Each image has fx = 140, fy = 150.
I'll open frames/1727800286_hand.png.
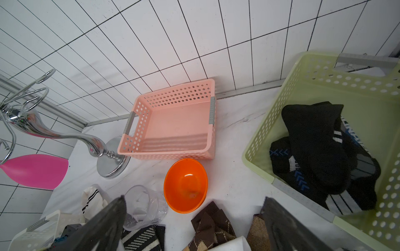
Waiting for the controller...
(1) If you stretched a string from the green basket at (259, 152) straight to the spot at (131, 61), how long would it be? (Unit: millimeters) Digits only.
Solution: 432
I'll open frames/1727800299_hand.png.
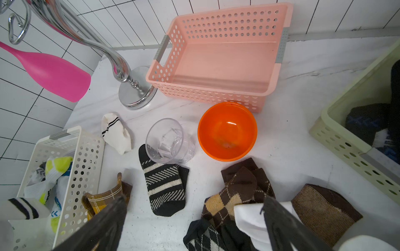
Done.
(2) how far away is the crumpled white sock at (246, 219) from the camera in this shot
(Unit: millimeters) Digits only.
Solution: 217
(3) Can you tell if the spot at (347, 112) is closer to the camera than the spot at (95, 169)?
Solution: yep
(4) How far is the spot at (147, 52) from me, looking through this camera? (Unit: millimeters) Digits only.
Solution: 541
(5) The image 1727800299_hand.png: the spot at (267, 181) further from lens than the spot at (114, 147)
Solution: nope
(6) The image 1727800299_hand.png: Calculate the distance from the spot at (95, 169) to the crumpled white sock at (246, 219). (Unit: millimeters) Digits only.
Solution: 406
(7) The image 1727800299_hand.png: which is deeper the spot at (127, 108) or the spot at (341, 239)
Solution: spot at (127, 108)
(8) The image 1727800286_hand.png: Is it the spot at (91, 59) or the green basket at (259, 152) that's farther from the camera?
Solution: spot at (91, 59)
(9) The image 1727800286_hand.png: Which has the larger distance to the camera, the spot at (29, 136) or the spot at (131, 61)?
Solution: spot at (29, 136)
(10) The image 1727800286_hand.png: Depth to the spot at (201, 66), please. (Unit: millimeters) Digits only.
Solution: 419
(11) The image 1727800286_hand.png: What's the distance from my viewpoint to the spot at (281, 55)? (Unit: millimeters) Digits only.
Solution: 368
